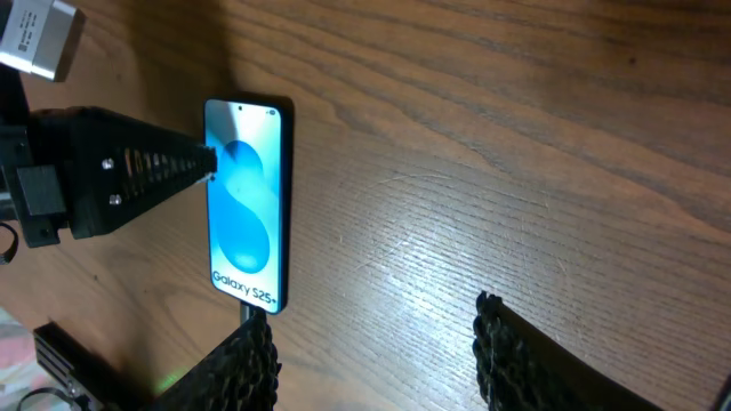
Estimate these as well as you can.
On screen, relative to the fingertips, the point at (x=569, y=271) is higher.
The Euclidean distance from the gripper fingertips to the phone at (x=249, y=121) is 194 mm.
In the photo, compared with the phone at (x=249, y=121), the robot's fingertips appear lower.
